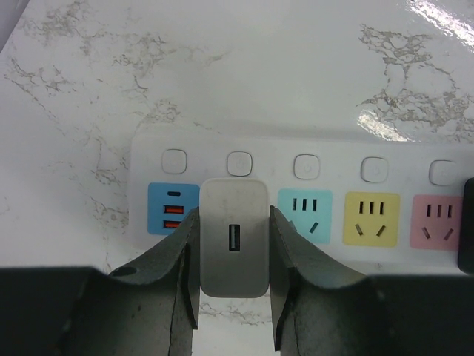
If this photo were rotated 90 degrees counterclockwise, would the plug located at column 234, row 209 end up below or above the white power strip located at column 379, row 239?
below
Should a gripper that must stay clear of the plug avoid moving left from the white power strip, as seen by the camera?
yes
